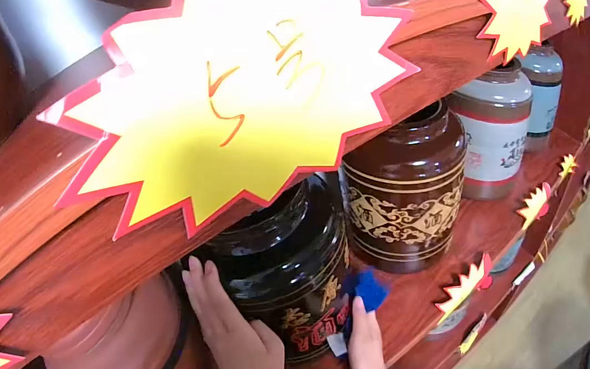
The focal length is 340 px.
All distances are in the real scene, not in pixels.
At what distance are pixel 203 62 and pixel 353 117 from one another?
7.5cm

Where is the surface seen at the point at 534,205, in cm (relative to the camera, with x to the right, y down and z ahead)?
(48.3, 1.7, 56.5)

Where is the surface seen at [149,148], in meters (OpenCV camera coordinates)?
(-0.047, -0.013, 0.103)

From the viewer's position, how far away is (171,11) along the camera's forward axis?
97mm

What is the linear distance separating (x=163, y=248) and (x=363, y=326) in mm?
334

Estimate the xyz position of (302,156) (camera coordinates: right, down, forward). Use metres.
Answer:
(0.003, -0.012, 0.150)

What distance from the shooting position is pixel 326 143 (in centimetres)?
15.5

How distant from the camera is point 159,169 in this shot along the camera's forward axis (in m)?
0.11

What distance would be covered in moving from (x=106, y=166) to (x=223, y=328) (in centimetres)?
24.8

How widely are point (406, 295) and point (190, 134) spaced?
0.47 m

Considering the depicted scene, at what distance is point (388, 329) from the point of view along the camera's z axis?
1.498 ft

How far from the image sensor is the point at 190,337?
315 millimetres

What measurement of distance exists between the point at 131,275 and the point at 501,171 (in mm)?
614

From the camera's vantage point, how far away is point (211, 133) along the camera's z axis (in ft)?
0.38

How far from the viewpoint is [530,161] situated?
2.418 ft

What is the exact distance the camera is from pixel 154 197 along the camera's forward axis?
0.12 meters

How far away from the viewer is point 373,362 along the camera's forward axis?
363 mm
